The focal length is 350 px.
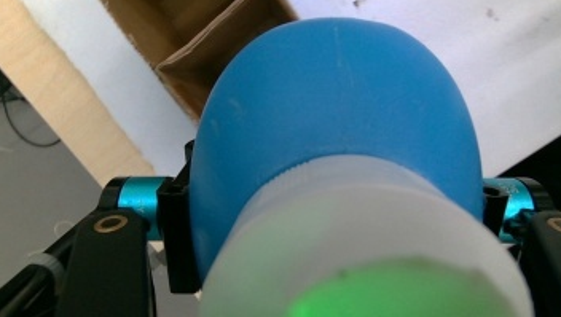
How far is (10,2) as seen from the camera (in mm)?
399

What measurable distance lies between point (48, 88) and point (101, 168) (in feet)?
0.374

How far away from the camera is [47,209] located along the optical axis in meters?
1.401

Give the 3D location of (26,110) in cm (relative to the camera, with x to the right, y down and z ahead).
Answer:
(-97.5, -18.4, 132.8)

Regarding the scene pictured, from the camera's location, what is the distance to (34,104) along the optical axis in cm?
42.8

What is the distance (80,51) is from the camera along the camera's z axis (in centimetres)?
40.3

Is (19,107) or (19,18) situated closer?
(19,18)

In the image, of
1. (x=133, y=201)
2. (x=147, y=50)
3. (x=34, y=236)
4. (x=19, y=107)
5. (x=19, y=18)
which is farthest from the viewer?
(x=34, y=236)

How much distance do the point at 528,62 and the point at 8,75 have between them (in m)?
0.601

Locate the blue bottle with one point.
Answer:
[337,110]

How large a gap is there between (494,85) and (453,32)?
74 mm

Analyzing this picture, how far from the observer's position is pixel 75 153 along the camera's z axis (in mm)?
443

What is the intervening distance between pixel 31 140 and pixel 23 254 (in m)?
0.488

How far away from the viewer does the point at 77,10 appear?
391mm

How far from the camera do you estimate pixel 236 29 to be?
289mm

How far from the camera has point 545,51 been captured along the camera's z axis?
362 mm

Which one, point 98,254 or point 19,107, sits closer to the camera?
point 98,254

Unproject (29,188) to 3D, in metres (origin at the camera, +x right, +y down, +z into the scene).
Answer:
(-1.001, 0.121, 1.388)
